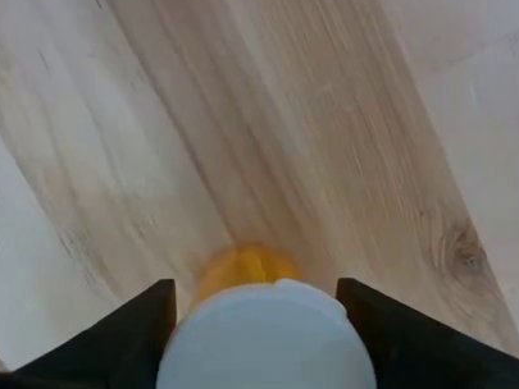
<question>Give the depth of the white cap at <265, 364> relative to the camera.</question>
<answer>approx. 3.3 inches</answer>
